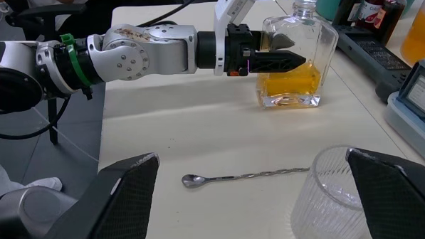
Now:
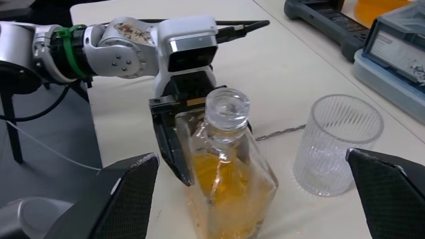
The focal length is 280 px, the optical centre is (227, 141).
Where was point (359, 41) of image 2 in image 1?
[396, 82]
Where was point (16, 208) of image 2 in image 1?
[20, 196]
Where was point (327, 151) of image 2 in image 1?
[324, 209]
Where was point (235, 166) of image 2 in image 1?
moved
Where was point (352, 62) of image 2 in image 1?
[386, 104]
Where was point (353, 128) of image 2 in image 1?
hidden
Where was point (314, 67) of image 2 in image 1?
[342, 103]
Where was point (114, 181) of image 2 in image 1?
on the gripper
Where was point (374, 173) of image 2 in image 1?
on the gripper
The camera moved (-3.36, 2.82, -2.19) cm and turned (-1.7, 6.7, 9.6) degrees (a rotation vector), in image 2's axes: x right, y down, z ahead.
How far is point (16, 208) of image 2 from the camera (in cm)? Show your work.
Same point in image 1: (20, 196)
Lens distortion: small
Without the rotation = (20, 196) rotated by (1.7, -6.7, -9.6) degrees = (-21, 232)
Disparity in x = -21 − 16 = -37 px
Pixels from centre = -21 − 227 = -248 px
Depth = (focal length × move right − pixels from centre × move ahead) ÷ disparity = (280 × (-3.36) − (-248) × (-2.19)) ÷ (-37) = (-940.8 − 543.12) ÷ (-37) = -1483.92 ÷ (-37) = 40.1 cm
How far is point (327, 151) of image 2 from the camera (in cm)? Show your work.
Same point in image 1: (324, 209)
Lens distortion: small
Without the rotation = (324, 209) rotated by (1.7, -6.7, -9.6) degrees = (297, 184)
Disparity in y = 184 − 151 = 33 px
Pixels from centre = 184 − 141 = 43 px
Depth = (focal length × move down − pixels from centre × move ahead) ÷ disparity = (280 × 2.82 − 43 × (-2.19)) ÷ 33 = (789.6 − (-94.17)) ÷ 33 = 883.77 ÷ 33 = 26.8 cm
